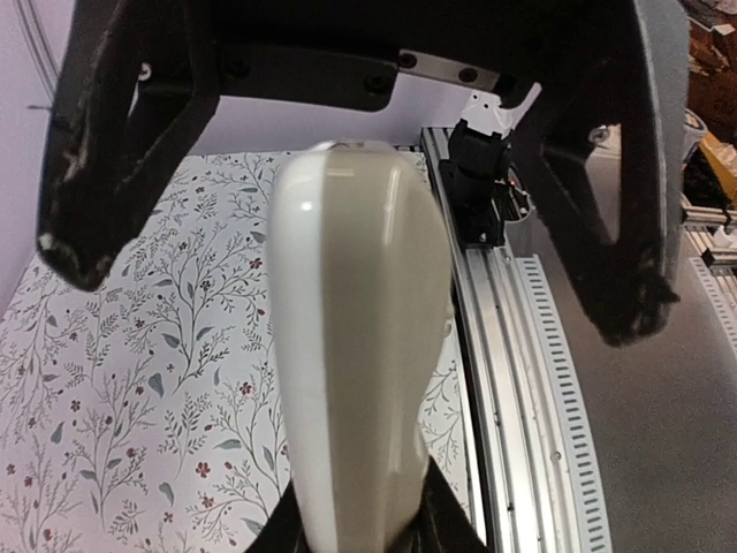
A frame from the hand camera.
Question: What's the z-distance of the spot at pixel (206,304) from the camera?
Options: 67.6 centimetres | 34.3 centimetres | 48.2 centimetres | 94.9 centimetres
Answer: 48.2 centimetres

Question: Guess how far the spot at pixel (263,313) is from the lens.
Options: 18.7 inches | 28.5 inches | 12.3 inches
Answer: 18.7 inches

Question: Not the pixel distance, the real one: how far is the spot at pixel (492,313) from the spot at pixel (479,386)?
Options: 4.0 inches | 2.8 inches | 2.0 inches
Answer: 4.0 inches

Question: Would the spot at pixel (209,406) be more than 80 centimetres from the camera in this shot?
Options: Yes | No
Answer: No

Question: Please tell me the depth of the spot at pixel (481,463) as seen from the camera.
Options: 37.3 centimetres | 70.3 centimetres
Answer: 37.3 centimetres

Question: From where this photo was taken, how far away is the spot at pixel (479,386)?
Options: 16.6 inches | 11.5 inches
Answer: 16.6 inches

